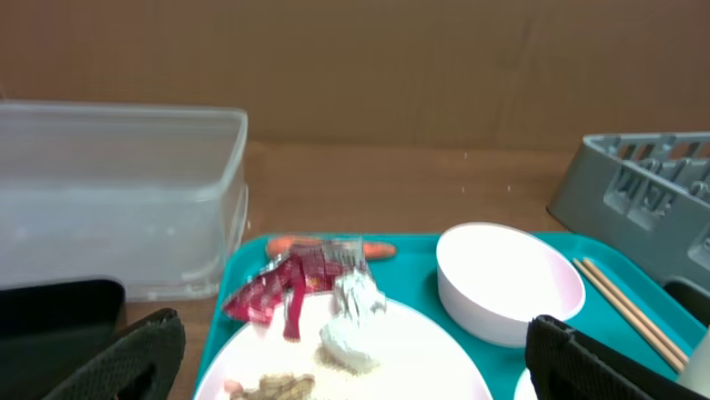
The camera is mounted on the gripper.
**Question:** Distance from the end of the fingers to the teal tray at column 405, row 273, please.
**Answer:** around 263 millimetres

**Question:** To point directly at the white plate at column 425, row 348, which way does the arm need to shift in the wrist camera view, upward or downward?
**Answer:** down

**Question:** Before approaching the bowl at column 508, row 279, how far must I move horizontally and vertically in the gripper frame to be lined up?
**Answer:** 146 millimetres to the right / 146 millimetres down

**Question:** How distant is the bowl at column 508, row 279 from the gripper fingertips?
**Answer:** around 292 millimetres

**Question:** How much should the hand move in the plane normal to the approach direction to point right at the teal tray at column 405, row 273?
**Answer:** 48 millimetres to the right / 145 millimetres down

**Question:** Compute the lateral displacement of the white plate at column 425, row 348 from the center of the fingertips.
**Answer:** 52 millimetres to the right

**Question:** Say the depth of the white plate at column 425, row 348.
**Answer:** around 268 millimetres

